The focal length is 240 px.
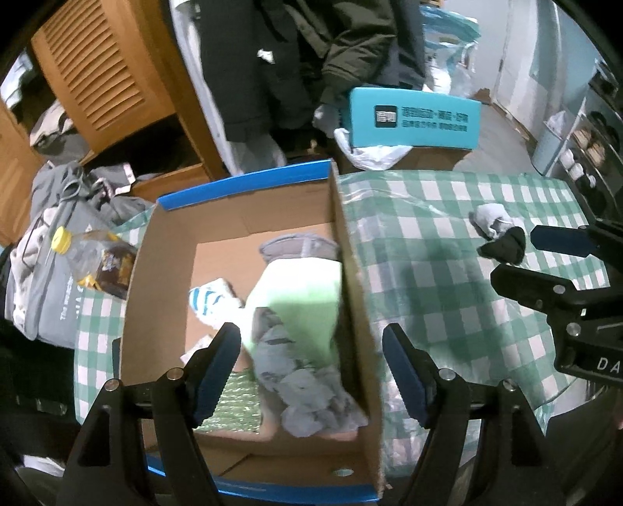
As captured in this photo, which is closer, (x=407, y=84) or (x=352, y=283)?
(x=352, y=283)

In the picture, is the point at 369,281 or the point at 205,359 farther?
the point at 369,281

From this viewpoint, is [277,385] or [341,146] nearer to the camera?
[277,385]

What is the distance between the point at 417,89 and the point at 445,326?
488mm

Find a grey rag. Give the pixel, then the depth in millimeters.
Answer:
[303, 393], 165 millimeters

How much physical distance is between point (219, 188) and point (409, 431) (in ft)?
1.127

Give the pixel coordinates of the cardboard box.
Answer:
[350,272]

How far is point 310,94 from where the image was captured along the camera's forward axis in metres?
0.459

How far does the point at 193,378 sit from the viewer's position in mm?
70

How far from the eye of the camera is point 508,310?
247 mm

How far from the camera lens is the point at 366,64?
0.337 meters

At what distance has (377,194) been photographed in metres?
0.326

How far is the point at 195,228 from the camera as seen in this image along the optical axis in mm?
314

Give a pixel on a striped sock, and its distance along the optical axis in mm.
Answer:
(210,299), 250 mm

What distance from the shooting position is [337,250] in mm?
260

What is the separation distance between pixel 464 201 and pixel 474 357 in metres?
0.245

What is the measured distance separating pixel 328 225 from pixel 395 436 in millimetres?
279

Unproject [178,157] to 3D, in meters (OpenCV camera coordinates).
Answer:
(-0.606, -0.482, 0.898)

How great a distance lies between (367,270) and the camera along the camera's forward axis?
0.285 meters

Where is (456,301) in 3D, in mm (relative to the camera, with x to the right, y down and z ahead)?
(186, 49, 261)

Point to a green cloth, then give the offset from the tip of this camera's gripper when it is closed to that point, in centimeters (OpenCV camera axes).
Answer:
(300,296), offset (-1.0, -0.2, 9.8)
